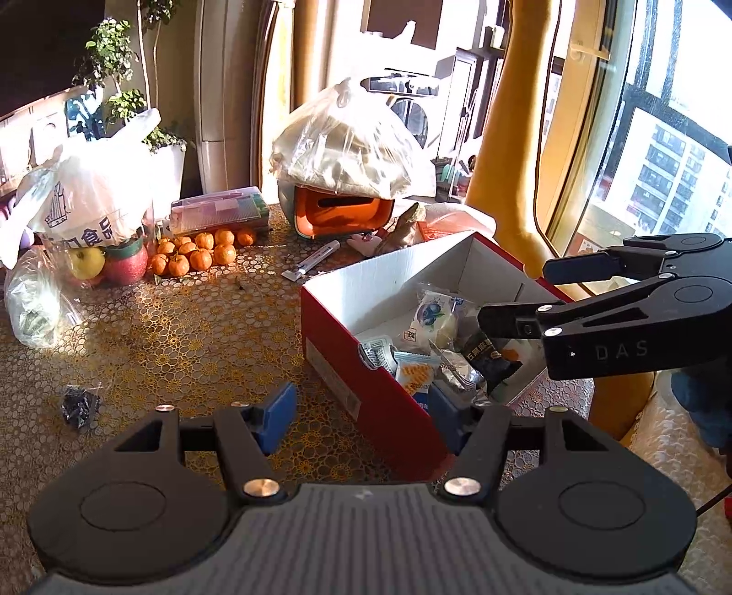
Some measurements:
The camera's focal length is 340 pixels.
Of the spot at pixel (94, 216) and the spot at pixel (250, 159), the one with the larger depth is the spot at pixel (250, 159).
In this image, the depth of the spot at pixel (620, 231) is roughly 1701 millimeters.
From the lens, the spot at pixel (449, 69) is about 1824 millimeters away.
